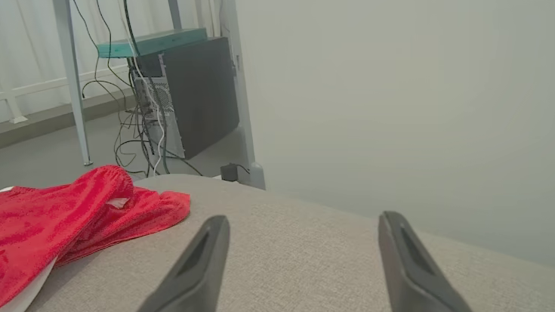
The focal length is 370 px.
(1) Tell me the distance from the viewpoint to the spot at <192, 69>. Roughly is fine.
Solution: That's 132 cm.
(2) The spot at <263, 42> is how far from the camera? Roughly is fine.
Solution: About 77 cm from the camera.
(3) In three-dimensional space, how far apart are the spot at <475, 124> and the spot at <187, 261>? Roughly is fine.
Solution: Best guess: 60 cm.
